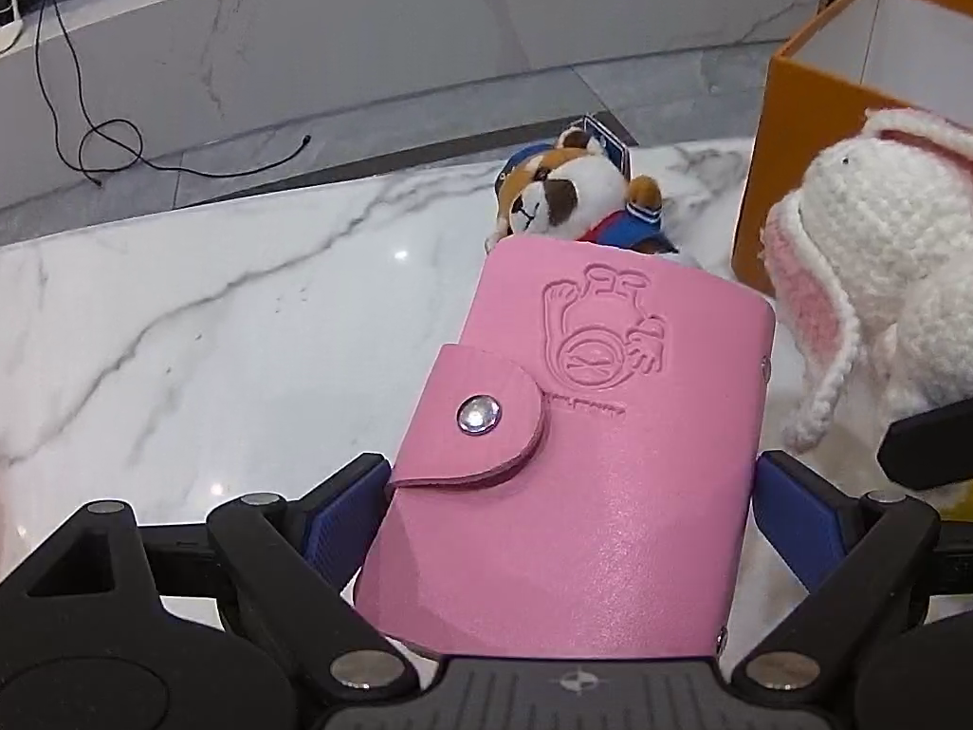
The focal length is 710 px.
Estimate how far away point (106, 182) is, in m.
1.112
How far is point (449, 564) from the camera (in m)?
0.130
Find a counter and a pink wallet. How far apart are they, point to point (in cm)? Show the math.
Counter: at (150, 306), depth ≈ 32.5 cm
Pink wallet: at (567, 467), depth ≈ 14.2 cm
Difference in the image plane ≈ 22.7 cm
Depth difference = 32.5 - 14.2 = 18.3 cm
Straight-line distance = sqrt(difference in the image plane^2 + depth difference^2) = sqrt(22.7^2 + 18.3^2) = 29.2 cm
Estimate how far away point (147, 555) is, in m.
0.079
